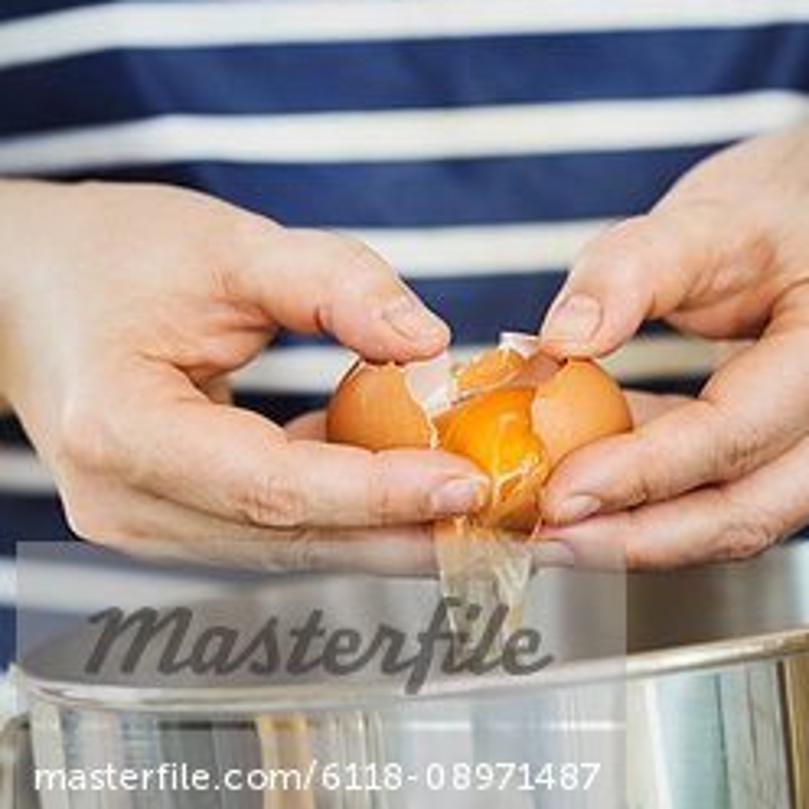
Operator: So how long's the broken egg at (484, 415) (centimeters)? Answer in a sentence.
Robot: In the real world, the longest dimension of the broken egg at (484, 415) is about 7.0 centimeters.
Operator: Depth estimate for the broken egg at (484, 415), please. (in centimeters) Answer in a sentence.
Robot: Judging by eye, the broken egg at (484, 415) is 58.1 centimeters from the camera.
